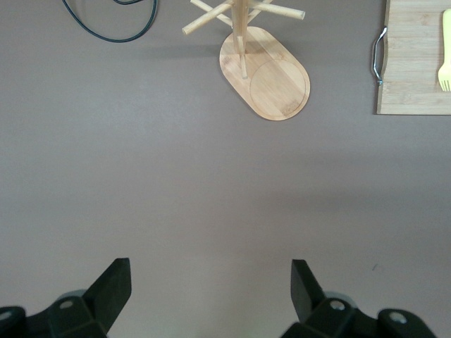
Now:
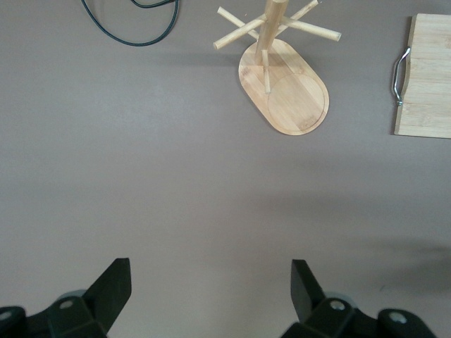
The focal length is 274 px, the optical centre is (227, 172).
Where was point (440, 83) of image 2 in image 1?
[418, 60]
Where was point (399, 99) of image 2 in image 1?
[380, 79]
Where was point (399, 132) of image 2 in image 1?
[382, 111]
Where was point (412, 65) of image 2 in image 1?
[390, 44]
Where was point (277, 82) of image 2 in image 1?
[258, 69]
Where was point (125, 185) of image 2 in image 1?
[117, 179]
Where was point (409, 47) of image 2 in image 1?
[386, 26]
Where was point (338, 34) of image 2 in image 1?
[302, 13]
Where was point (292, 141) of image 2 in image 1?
[276, 127]
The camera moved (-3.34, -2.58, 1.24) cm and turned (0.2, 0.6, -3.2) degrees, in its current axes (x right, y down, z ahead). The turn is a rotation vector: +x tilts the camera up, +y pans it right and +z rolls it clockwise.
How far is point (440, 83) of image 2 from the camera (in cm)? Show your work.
Match in image 1: (418, 60)
Lens distortion: small
With the camera's turn undone = (418, 60) rotated by (-0.2, -0.6, 3.2) degrees = (419, 73)
Disparity in x = 419 - 440 = -21 px
Pixels from centre = 419 - 227 = 192 px
Depth = (focal length * move right - pixels from centre * move ahead) / disparity = (274 * (-3.34) - 192 * 1.24) / (-21) = (-915.16 - 238.08) / (-21) = -1153.24 / (-21) = 54.9 cm
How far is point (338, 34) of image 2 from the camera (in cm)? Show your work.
Match in image 1: (302, 13)
Lens distortion: small
With the camera's turn undone = (302, 13) rotated by (-0.2, -0.6, 3.2) degrees = (307, 19)
Disparity in x = 307 - 338 = -31 px
Pixels from centre = 307 - 227 = 80 px
Depth = (focal length * move right - pixels from centre * move ahead) / disparity = (274 * (-3.34) - 80 * 1.24) / (-31) = (-915.16 - 99.2) / (-31) = -1014.36 / (-31) = 32.7 cm
